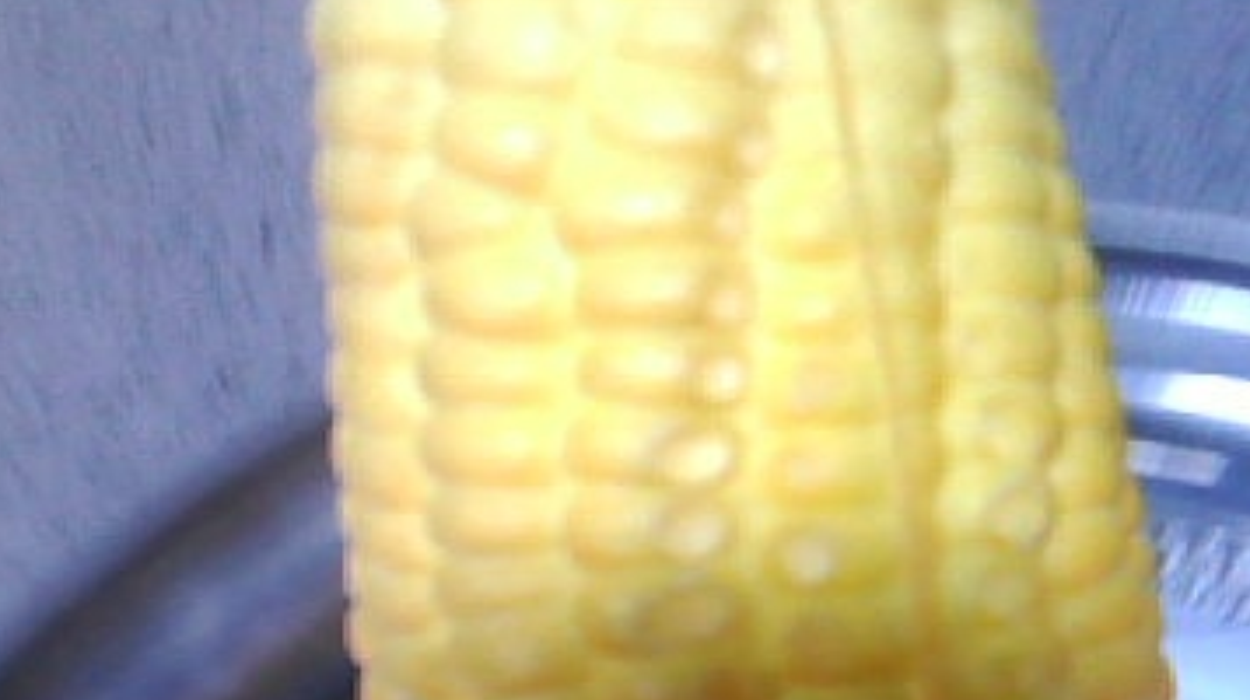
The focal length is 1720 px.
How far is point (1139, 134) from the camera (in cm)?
36.3
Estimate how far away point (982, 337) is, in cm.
9.2
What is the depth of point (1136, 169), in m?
0.36
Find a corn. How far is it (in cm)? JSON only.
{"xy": [754, 575], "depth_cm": 8.8}
